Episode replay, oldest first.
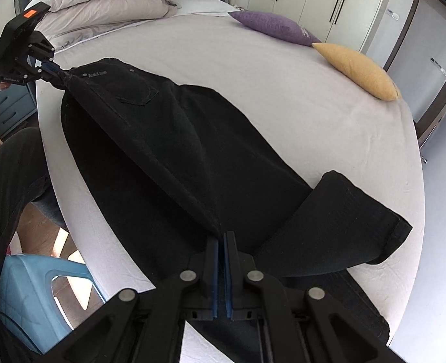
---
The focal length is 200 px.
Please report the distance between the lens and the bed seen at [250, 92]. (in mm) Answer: From the viewpoint of this photo, the bed seen at [250, 92] is 398 millimetres away.
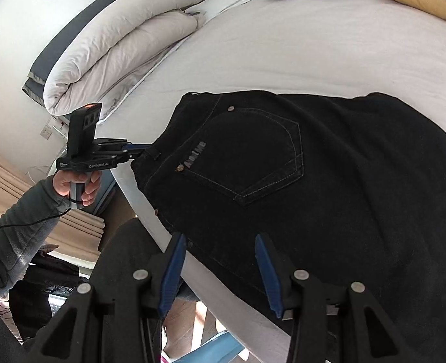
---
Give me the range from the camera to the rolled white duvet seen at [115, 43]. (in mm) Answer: The scene depth at the rolled white duvet seen at [115, 43] is 571 millimetres.
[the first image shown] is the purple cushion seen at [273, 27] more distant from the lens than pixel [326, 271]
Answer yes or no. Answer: yes
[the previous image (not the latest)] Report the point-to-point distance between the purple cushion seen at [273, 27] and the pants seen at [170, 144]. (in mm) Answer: Measured in 3D, the distance from the purple cushion seen at [273, 27] to the pants seen at [170, 144] is 875 millimetres.
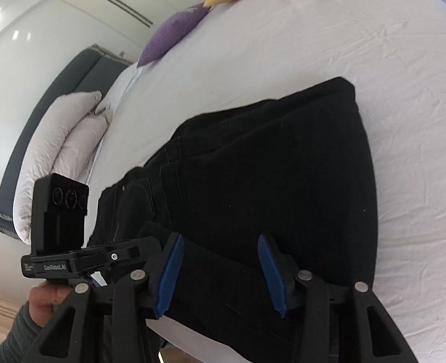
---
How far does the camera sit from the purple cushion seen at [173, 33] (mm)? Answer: The camera sees the purple cushion seen at [173, 33] at a depth of 690 millimetres.
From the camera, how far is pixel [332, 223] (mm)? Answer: The distance between the lens and pixel [332, 223] is 118 millimetres.
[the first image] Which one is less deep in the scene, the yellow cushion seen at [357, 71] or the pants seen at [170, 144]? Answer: Of the yellow cushion seen at [357, 71] and the pants seen at [170, 144], the shallower in depth is the pants.
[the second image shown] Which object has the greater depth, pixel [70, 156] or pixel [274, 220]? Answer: From the camera's viewpoint, the farther of pixel [70, 156] and pixel [274, 220] is pixel [70, 156].
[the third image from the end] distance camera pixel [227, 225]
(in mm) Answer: Pixel [227, 225] is at a depth of 185 millimetres.
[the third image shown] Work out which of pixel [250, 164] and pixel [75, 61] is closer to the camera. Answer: Comparing how far pixel [250, 164] and pixel [75, 61] are from the camera, the nearer is pixel [250, 164].
